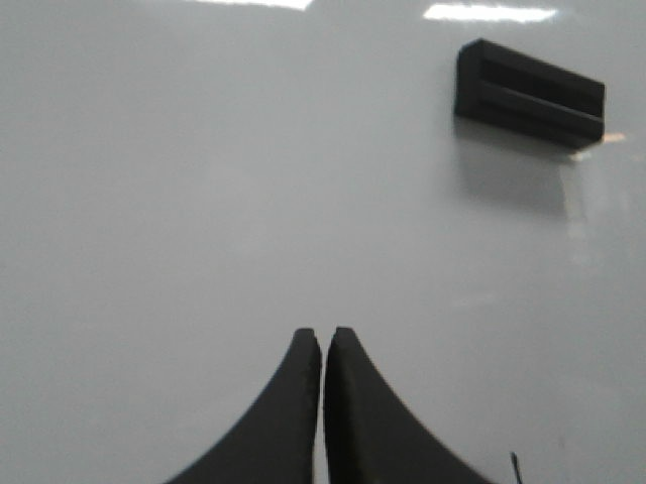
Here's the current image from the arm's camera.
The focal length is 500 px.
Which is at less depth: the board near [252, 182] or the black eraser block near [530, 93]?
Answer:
board
